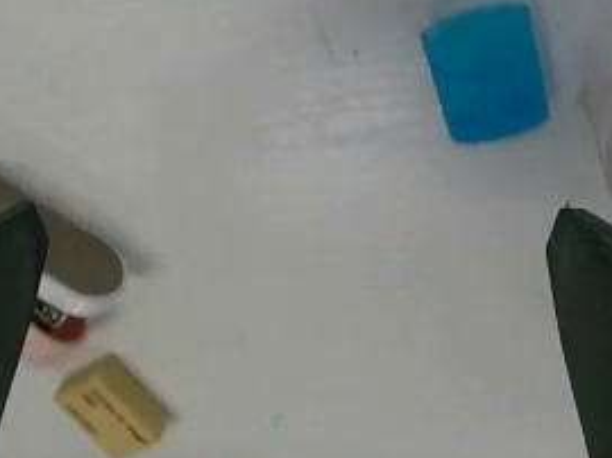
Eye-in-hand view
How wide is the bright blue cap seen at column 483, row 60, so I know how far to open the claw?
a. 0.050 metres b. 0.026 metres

b

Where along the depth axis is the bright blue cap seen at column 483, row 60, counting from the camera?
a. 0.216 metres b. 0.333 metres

a

